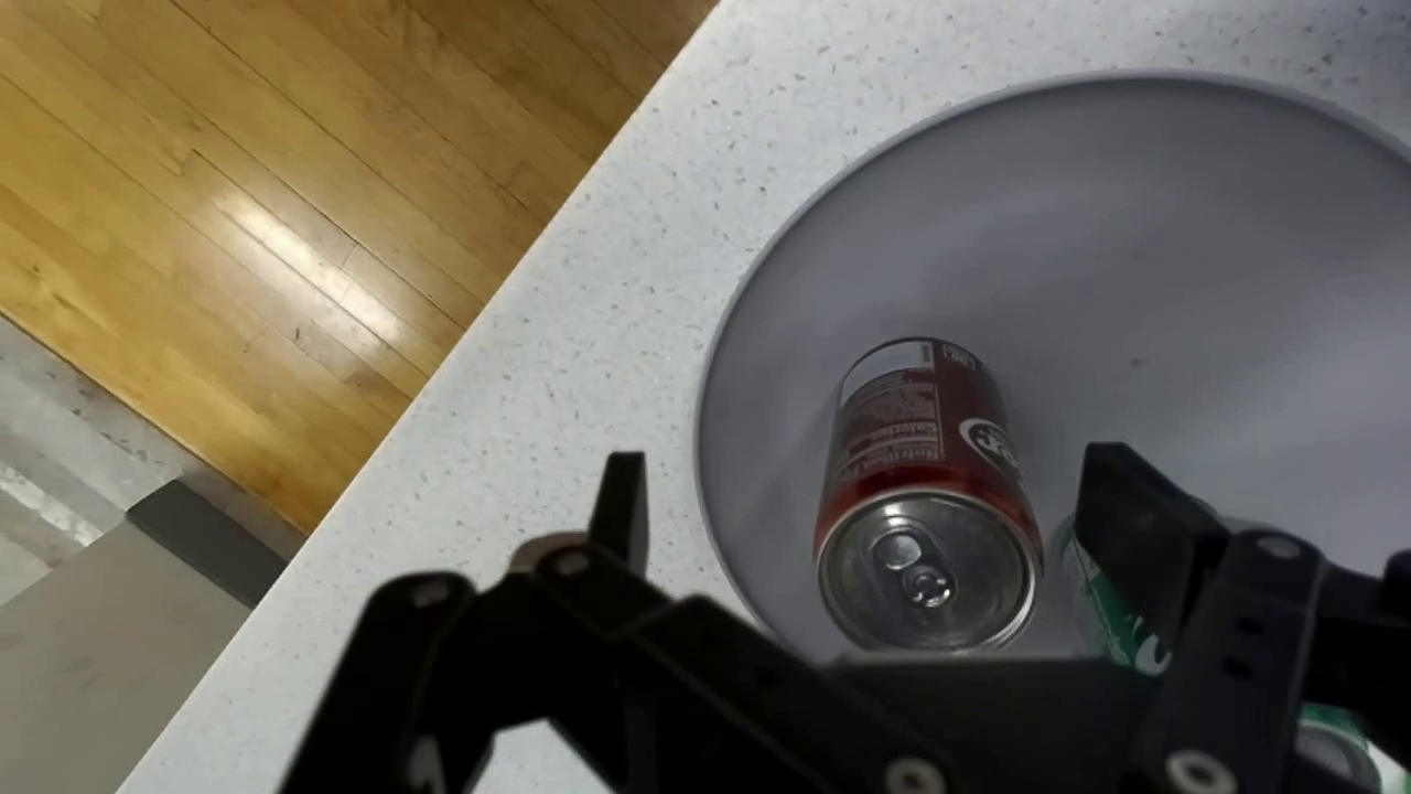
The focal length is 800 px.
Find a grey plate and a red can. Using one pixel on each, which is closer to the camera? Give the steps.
Grey plate: at (1133, 229), depth: about 25.4 cm
Red can: at (928, 547), depth: about 19.6 cm
Compare the depths: 19.6 < 25.4
Closer to the camera: red can
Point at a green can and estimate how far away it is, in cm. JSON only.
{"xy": [1115, 624], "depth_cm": 24.7}
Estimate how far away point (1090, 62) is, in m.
0.240
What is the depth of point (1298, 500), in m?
0.281
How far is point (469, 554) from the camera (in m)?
0.360
